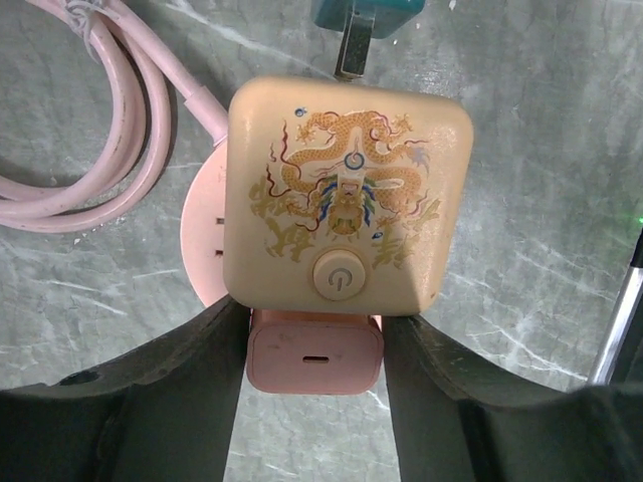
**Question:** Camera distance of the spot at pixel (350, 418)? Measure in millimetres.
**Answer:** Roughly 239 millimeters.

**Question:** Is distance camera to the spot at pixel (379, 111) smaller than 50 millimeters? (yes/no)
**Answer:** No.

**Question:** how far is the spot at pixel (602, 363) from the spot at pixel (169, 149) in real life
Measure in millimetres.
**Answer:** Roughly 255 millimeters.

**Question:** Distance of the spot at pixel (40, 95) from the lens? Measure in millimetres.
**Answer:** Roughly 167 millimeters.

